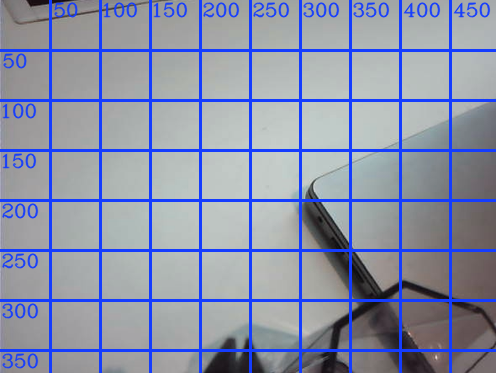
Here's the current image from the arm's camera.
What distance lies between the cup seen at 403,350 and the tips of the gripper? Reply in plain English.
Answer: Estimated at 0.157m.
